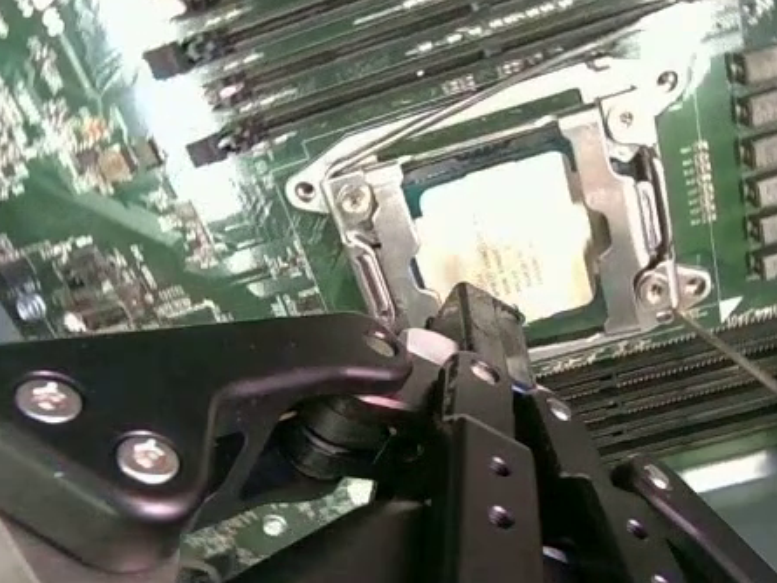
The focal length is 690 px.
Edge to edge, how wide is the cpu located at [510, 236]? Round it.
Roughly 5 cm.
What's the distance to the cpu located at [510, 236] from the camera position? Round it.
Roughly 18 cm.
